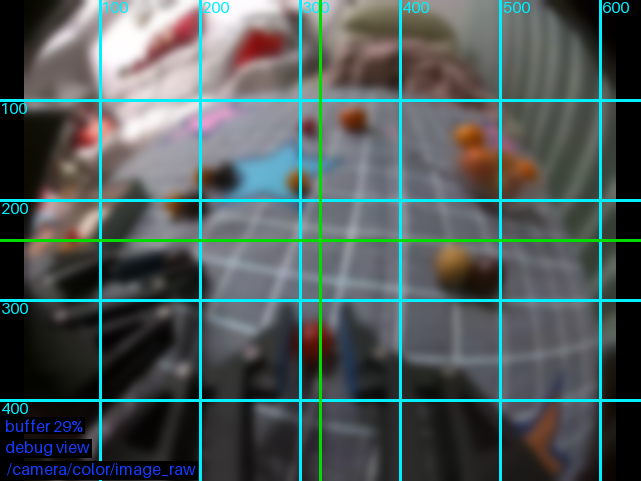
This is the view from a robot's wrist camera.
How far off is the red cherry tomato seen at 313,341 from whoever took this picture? 10.3 cm
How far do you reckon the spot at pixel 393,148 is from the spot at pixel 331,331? 22.1 cm
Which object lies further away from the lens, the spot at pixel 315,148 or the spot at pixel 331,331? the spot at pixel 315,148
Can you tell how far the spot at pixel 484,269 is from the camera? 11.5 cm
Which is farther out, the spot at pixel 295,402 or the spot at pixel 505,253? the spot at pixel 505,253
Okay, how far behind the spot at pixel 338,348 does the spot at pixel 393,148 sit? 12.4 cm
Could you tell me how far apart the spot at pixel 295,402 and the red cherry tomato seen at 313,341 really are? 3.7 cm
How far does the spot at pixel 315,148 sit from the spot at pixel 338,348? 21.9 cm
